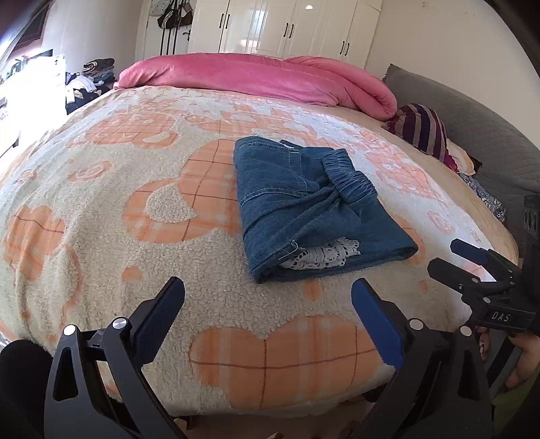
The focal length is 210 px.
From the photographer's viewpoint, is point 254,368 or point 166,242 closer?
point 254,368

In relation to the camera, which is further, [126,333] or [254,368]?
[254,368]

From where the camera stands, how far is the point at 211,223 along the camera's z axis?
18.9 centimetres

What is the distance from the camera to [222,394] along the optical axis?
10.3cm

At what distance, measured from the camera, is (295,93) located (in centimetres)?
78.2

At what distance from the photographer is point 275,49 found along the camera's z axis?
191.2 cm

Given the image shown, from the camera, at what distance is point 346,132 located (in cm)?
54.5

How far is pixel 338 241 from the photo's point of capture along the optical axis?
6.83 inches

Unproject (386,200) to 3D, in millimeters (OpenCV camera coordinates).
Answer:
(194, -37, 299)

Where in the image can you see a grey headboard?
[473, 134]

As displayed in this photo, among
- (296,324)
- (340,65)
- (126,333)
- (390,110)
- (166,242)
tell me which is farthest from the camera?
(390,110)

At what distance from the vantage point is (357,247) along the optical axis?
0.17 m

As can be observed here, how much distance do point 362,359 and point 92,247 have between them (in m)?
0.25

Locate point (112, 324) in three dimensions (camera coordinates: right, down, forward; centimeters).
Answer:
(-6.4, 4.2, 6.0)

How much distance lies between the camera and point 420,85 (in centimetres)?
118.0

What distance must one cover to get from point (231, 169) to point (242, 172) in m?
0.08

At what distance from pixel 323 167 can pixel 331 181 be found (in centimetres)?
3.5

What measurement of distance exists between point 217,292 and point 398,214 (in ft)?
0.93
